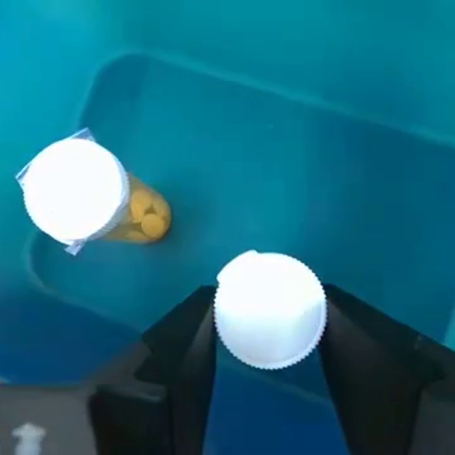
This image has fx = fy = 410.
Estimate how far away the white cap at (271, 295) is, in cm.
9.7
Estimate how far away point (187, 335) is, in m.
0.075
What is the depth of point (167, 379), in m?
0.060
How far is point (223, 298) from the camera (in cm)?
10.1
